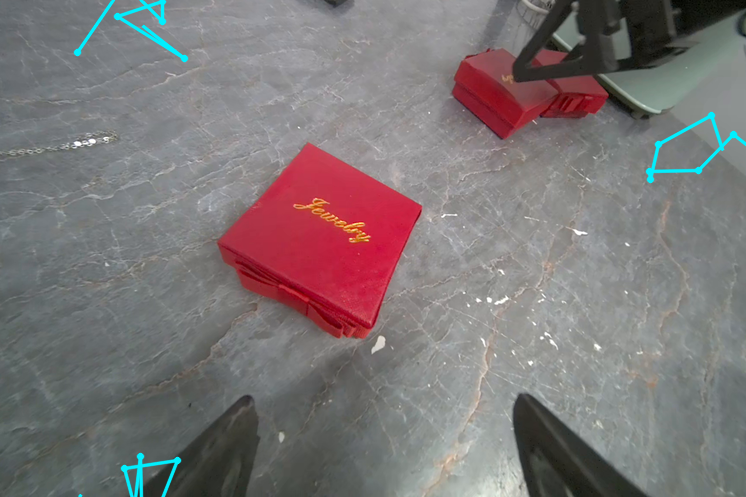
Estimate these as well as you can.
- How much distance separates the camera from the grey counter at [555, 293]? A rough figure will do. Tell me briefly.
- Depth: 227 mm.
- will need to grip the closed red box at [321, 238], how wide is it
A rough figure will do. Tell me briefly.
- About 82 mm.
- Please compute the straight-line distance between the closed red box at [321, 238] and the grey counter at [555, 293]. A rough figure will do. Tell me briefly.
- Roughly 187 mm in a straight line.
